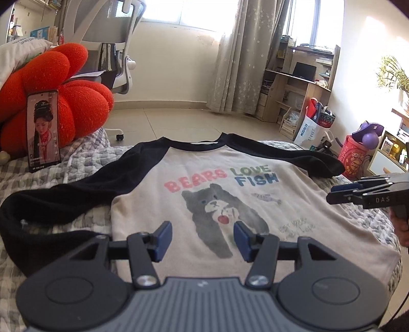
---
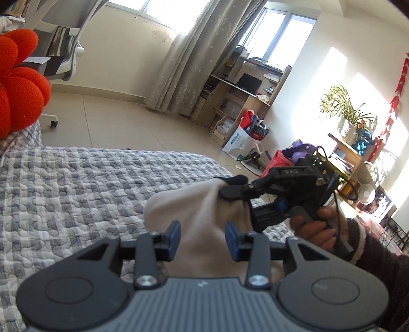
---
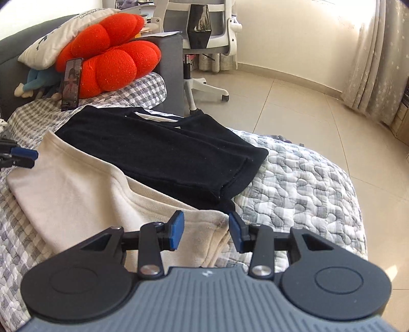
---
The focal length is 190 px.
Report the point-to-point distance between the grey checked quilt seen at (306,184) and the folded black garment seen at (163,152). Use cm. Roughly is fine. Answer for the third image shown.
The Euclidean distance from the grey checked quilt seen at (306,184) to the folded black garment seen at (163,152) measures 21 centimeters.

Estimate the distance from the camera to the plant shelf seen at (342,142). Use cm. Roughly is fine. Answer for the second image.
The z-distance from the camera to the plant shelf seen at (342,142) is 127 centimeters.

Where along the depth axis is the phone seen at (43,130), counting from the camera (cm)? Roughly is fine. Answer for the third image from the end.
In camera coordinates, the phone seen at (43,130) has a depth of 27 centimeters.

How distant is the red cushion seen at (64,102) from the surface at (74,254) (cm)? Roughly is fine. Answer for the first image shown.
Measured in 3D, the distance from the surface at (74,254) to the red cushion seen at (64,102) is 41 centimeters.

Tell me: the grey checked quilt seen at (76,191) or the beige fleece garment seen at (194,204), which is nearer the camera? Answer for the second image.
Of the beige fleece garment seen at (194,204) and the grey checked quilt seen at (76,191), the one nearer the lens is the beige fleece garment.

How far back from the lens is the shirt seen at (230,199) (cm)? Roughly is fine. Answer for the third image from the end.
The distance from the camera to the shirt seen at (230,199) is 28 centimeters.

